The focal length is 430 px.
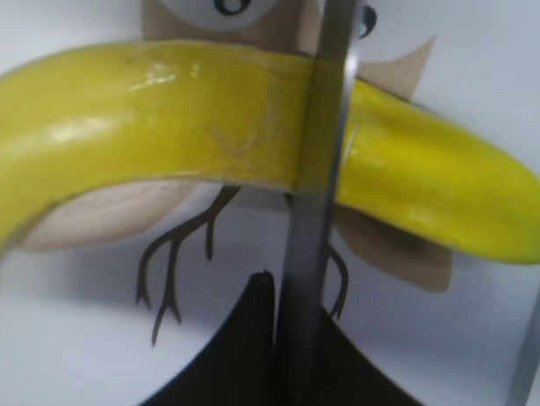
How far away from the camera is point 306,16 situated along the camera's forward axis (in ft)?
0.35

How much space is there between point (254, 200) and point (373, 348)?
6.3 cm

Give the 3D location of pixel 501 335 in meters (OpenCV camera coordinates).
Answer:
(0.077, 0.044, 0.147)

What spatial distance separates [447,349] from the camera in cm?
14.5

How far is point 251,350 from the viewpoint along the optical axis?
0.08 metres

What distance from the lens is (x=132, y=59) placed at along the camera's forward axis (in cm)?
8.3

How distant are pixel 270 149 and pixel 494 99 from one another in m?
0.07

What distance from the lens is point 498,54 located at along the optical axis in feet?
0.39

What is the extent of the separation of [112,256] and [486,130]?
109 mm

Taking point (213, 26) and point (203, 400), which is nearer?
point (203, 400)

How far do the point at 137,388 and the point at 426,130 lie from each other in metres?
0.11

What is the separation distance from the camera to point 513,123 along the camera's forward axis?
0.12m

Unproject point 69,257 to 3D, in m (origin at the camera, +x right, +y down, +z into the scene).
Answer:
(-0.053, 0.014, 0.115)

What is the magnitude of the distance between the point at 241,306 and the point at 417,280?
63 mm

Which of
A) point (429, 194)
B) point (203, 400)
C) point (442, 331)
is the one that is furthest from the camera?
point (442, 331)

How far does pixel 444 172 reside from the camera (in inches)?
3.81

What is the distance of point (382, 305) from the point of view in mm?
135

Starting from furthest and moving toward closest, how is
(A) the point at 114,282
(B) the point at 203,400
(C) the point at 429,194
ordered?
(A) the point at 114,282 → (C) the point at 429,194 → (B) the point at 203,400

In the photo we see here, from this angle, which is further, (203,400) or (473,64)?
(473,64)

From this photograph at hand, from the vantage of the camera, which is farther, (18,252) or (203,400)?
(18,252)

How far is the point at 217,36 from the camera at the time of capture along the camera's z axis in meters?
0.10

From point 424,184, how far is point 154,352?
8.7 centimetres

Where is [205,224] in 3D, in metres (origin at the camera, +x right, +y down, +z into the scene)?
(-0.018, 0.006, 0.118)
